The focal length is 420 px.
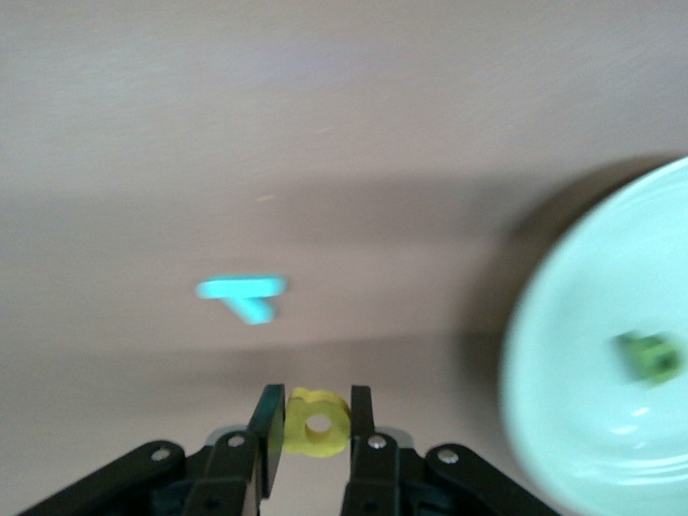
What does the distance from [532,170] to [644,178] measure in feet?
0.142

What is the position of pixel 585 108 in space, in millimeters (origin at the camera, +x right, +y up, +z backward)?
(107, 68, -185)

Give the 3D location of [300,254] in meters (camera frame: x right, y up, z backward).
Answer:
(-0.022, 0.003, -0.197)

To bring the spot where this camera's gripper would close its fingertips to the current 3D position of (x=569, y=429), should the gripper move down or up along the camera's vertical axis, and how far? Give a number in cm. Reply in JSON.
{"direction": "down", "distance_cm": 3.2}

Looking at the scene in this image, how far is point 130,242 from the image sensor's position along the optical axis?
7.52 inches

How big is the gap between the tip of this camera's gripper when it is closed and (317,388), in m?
0.053

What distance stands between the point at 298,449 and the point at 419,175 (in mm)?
125

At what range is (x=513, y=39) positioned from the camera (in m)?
0.176

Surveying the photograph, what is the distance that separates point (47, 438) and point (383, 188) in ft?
0.708

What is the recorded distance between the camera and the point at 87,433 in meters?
0.216

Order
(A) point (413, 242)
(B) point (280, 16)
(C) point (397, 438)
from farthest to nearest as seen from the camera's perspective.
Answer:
(C) point (397, 438) > (A) point (413, 242) > (B) point (280, 16)

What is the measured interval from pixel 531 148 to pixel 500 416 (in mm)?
141

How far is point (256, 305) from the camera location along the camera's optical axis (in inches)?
7.67

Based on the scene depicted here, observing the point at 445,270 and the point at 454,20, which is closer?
the point at 454,20

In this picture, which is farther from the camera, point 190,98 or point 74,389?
point 74,389

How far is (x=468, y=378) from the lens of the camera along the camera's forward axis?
0.219m

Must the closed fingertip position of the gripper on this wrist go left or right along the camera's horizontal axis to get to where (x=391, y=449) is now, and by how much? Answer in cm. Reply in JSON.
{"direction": "right", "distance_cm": 2.3}

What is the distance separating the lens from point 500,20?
0.174 metres

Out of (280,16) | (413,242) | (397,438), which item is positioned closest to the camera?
(280,16)

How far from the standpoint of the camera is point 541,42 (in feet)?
0.582

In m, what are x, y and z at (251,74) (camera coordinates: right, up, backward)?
(-0.040, 0.078, -0.175)

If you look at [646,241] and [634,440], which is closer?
[646,241]

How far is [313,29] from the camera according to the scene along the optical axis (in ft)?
0.563

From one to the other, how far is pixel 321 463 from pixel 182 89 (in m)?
0.200

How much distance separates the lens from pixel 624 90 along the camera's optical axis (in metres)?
0.184

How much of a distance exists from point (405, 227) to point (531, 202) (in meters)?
0.061

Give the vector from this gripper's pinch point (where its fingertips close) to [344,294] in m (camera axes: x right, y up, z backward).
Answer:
(0.010, 0.043, -0.039)
